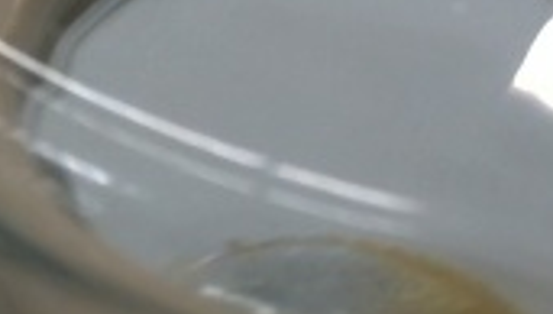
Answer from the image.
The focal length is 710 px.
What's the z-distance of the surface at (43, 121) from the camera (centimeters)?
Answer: Somewhere near 21.4 centimeters.
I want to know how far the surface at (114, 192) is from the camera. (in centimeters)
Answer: 19.8 centimeters from the camera.
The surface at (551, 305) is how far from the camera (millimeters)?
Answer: The depth is 165 millimeters.
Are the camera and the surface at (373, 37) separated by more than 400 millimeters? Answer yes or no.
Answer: no
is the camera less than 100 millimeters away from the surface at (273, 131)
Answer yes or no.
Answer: no
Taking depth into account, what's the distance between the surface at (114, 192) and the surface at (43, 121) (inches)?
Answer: Straight line: 1.5 inches.
